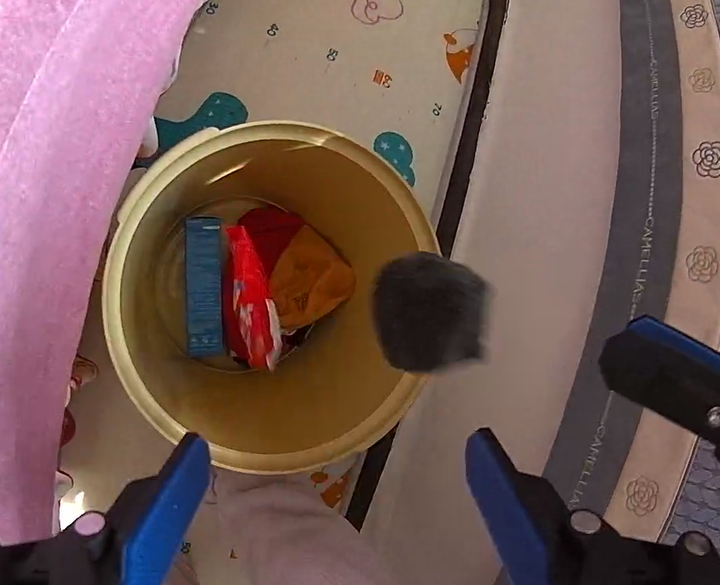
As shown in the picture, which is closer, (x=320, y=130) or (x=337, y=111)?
(x=320, y=130)

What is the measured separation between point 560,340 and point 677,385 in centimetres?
37.5

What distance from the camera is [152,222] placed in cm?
33.6

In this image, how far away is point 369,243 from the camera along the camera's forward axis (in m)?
0.450

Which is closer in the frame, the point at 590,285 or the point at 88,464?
the point at 590,285

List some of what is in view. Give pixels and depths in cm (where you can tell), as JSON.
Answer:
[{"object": "yellow bin", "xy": [338, 425], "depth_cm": 37.9}, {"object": "grey fuzzy wad", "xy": [430, 311]}, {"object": "red wrapper", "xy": [253, 308]}, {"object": "patterned play mat", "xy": [338, 37], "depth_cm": 59.4}, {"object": "blue box", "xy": [203, 286], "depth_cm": 49.5}, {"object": "orange bag", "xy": [313, 279], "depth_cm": 50.5}]

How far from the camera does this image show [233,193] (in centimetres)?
50.7

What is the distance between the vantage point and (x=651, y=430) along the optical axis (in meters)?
0.269

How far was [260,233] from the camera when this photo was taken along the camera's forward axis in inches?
20.75

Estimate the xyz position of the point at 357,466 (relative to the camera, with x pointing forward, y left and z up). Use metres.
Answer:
(0.665, 0.002, -0.287)

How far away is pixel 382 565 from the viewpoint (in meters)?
0.373

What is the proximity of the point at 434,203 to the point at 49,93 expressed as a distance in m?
0.623

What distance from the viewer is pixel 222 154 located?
0.318 metres

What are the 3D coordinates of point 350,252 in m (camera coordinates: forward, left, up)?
(0.501, 0.011, 0.047)

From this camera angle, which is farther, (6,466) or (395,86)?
(395,86)

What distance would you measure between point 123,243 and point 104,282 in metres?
0.031

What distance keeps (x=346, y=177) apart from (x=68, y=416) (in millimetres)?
476

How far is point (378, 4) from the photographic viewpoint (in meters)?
0.616
